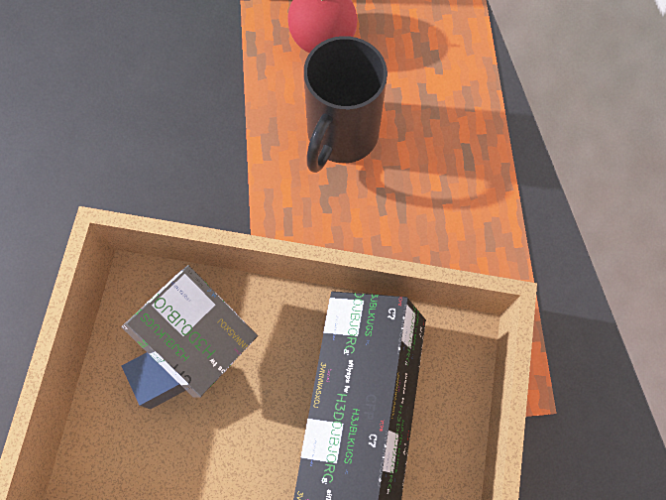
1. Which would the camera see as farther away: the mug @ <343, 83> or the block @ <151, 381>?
mug
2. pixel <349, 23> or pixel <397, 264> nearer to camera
pixel <397, 264>
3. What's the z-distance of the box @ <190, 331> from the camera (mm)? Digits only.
555
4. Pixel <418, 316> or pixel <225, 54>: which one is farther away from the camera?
pixel <225, 54>
